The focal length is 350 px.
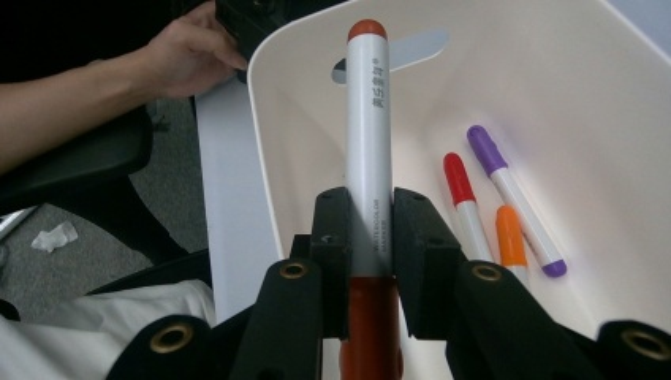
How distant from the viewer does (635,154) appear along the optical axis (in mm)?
182

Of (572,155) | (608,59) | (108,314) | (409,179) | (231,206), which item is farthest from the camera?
(108,314)

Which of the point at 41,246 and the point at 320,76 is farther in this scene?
the point at 41,246

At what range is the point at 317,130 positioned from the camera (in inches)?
10.75

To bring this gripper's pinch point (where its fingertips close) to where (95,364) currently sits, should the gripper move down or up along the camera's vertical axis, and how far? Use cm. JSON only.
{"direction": "down", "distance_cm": 15.6}

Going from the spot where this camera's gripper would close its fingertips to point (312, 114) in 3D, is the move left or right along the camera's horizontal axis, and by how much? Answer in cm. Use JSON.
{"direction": "left", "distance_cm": 2.6}

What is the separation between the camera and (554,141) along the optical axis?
9.35 inches

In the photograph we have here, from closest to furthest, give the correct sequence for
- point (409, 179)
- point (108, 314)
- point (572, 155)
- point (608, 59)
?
point (608, 59), point (572, 155), point (409, 179), point (108, 314)

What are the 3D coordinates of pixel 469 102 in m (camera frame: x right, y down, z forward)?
(0.111, -0.073, 0.284)

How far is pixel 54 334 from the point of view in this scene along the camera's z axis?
0.325m

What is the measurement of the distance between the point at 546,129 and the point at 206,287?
0.375 metres

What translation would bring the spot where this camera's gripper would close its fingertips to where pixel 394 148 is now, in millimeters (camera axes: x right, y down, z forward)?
(44, -44, 192)

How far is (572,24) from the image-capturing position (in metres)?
0.188

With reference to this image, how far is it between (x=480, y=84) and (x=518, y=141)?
55mm

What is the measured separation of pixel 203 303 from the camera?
0.379 metres

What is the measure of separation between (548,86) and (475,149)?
7.6 centimetres

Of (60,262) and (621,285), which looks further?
(60,262)

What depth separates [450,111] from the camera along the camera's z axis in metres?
0.292

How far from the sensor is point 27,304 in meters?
1.055

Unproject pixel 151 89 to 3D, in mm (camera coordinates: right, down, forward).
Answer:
(-179, -98, 332)

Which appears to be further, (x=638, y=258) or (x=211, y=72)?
(x=211, y=72)

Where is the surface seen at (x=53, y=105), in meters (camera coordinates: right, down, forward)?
(-0.258, -0.077, 0.312)

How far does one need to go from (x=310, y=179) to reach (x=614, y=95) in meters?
0.189

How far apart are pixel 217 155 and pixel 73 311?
0.258 metres

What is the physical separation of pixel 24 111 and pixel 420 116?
35.2cm

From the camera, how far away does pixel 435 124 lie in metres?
0.299

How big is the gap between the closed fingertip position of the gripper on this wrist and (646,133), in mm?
163
